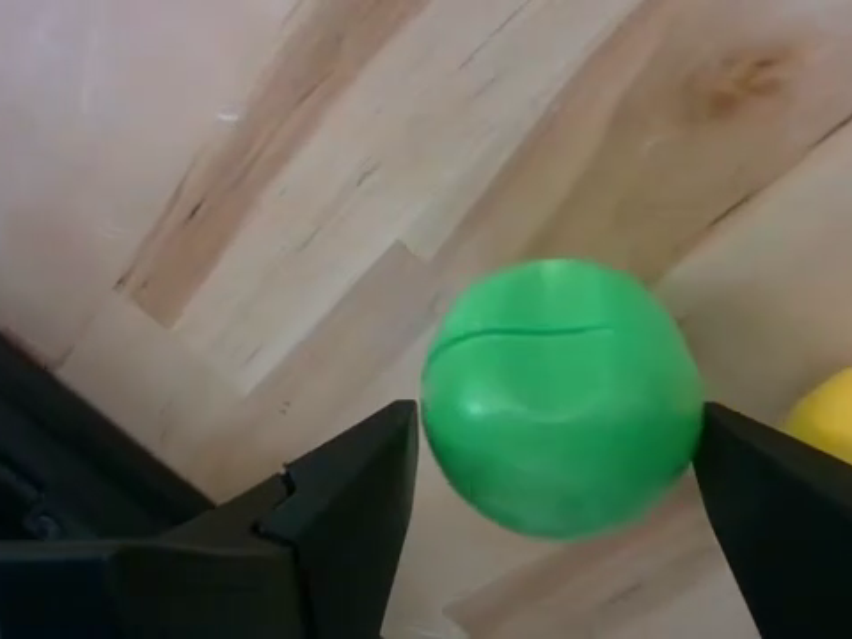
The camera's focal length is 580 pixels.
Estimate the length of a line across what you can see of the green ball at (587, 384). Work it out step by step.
Physical size ≈ 4.7 cm
Edge pixels: (433, 455), (684, 341)
Size in pixels = √((684 − 433)² + (455 − 341)²) = 276 px
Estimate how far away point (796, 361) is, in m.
0.12
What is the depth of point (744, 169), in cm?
10.8
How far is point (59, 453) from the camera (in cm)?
15.8
